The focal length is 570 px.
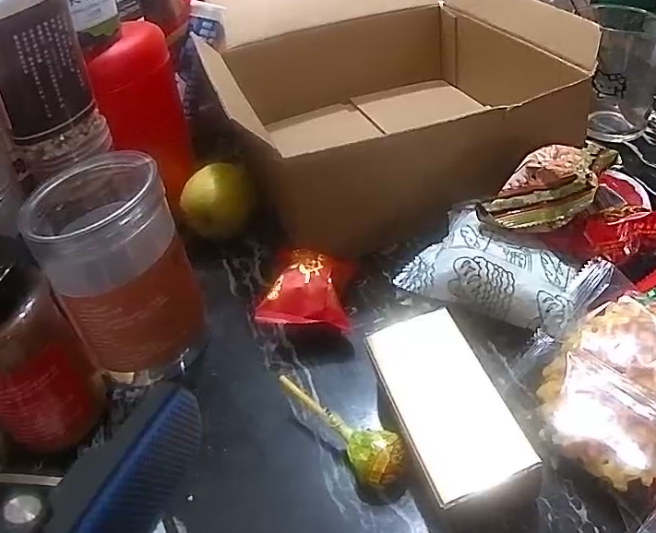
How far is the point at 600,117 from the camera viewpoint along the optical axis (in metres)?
0.433

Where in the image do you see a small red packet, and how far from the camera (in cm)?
(306, 288), 32.1 cm

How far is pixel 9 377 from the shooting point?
0.824ft

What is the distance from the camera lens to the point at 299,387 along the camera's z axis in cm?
30.5

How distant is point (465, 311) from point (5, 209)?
10.78 inches

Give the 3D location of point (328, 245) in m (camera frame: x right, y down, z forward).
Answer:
(0.000, -0.013, 0.366)

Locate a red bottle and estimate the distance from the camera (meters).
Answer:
(140, 99), 0.362 meters

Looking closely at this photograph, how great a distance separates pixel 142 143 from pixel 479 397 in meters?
0.281

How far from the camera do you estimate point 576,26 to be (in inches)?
14.66

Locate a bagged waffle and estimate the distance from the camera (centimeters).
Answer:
(625,403), 21.9 centimeters

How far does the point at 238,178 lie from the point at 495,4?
28.0cm

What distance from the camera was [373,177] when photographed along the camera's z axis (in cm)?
34.2

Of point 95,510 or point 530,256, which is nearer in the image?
point 95,510

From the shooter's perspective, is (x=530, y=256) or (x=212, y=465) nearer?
(x=212, y=465)

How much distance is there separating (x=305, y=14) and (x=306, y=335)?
33.2cm

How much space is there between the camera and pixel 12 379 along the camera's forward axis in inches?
9.93

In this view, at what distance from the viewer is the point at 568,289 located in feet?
0.956

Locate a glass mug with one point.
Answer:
(634, 71)

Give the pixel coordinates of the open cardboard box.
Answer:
(394, 117)

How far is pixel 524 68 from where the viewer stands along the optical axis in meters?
0.438

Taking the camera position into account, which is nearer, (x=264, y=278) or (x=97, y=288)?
(x=97, y=288)

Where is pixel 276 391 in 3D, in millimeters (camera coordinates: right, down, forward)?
(-29, 68, 305)

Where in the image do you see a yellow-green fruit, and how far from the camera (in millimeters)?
(216,200), 383 millimeters
